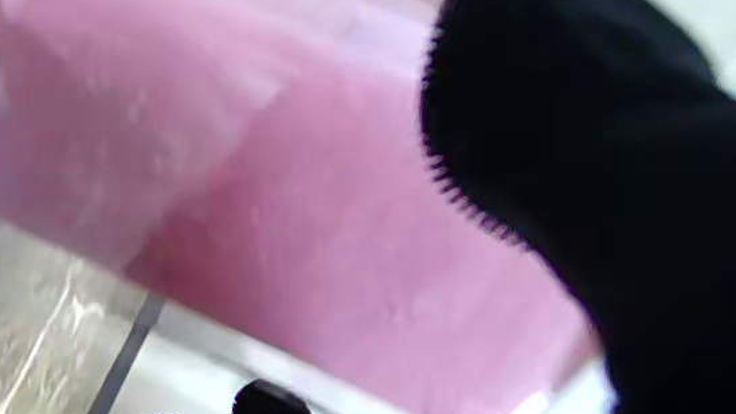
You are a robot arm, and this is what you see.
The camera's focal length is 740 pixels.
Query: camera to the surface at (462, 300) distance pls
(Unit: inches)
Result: approx. 4.2 in
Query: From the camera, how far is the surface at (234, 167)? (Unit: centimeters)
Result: approx. 10.4 cm
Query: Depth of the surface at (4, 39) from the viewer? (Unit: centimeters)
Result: approx. 10.4 cm
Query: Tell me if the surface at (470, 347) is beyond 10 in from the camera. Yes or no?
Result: no
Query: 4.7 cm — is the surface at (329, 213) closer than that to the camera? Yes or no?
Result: no
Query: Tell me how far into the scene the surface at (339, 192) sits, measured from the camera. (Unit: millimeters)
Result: approx. 103 mm
